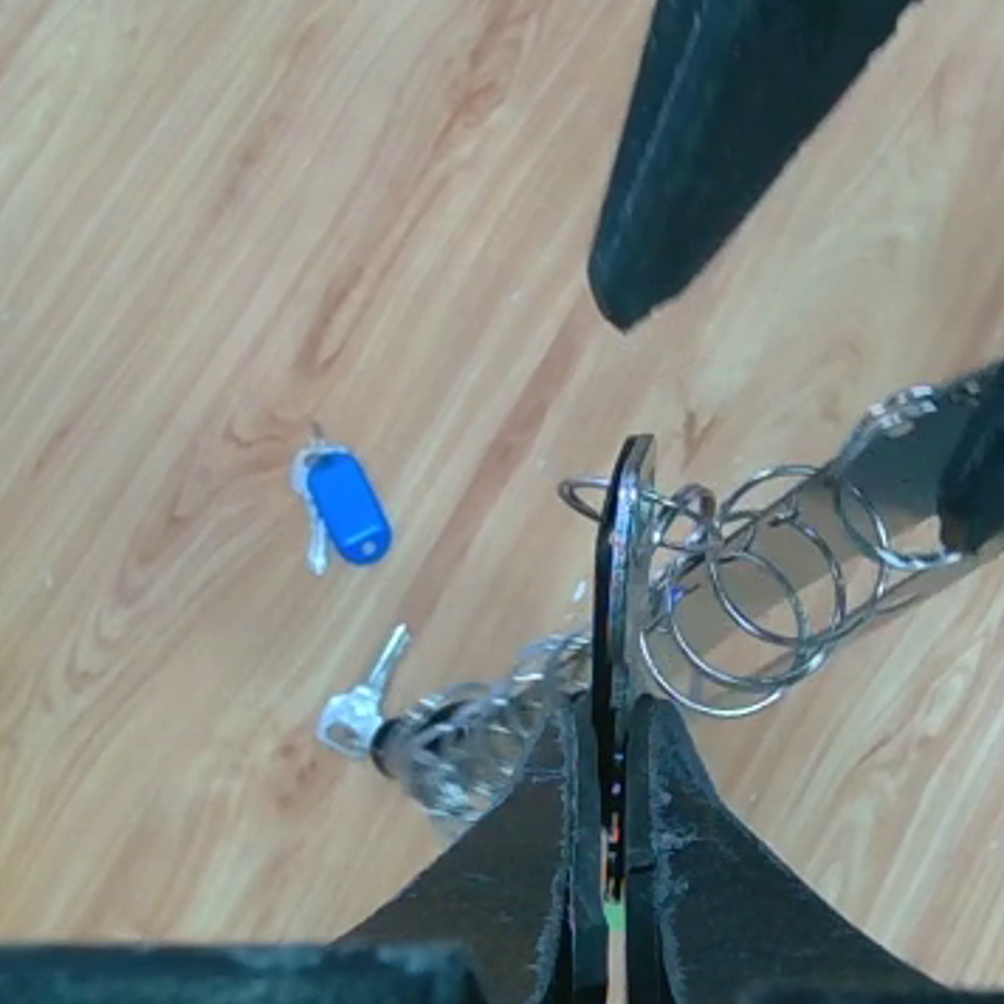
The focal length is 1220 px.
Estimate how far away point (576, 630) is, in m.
0.455
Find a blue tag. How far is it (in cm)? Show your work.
Location: (342, 492)
Endpoints: (321, 454), (374, 560)
Span in pixels = sqrt((374 - 321)^2 + (560 - 454)^2) = 119 px
Real span: about 4.9 cm
Distance = focal length * real span / span in pixels = 1220 * 4.9 / 119 = 50.2 cm
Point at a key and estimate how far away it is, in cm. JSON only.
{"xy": [351, 717], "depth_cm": 45.7}
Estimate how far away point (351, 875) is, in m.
0.444
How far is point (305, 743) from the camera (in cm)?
46.0
